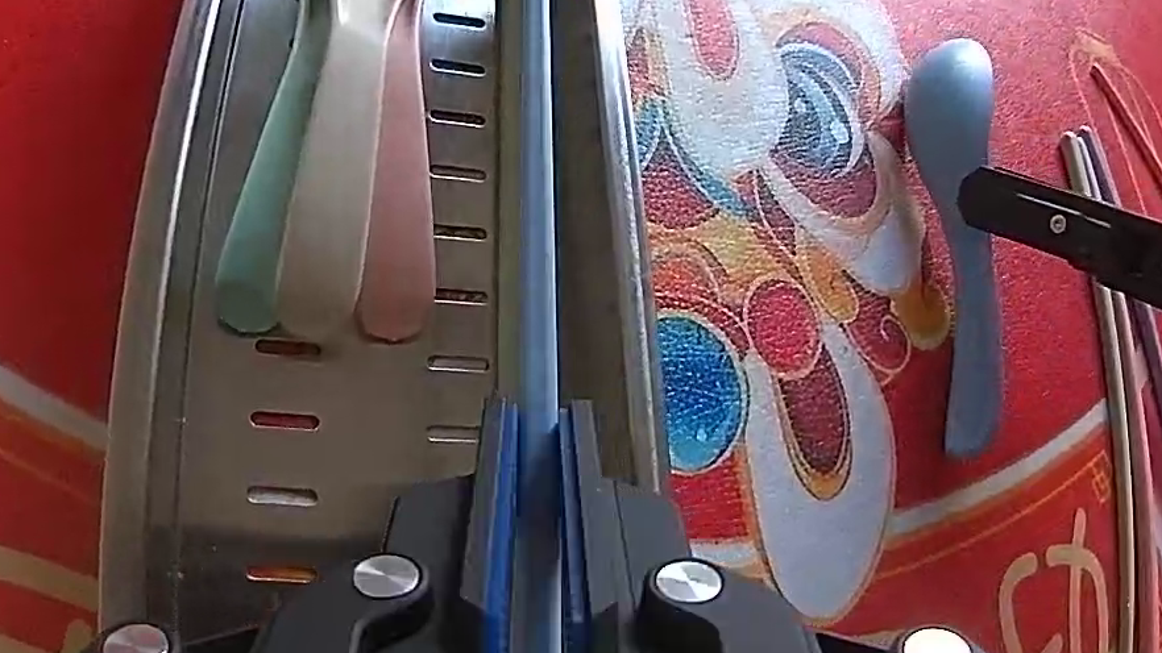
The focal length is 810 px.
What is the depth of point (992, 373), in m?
0.210
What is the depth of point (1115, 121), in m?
0.323
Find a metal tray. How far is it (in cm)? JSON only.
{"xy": [227, 428], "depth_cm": 15.5}
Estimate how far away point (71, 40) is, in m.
0.181
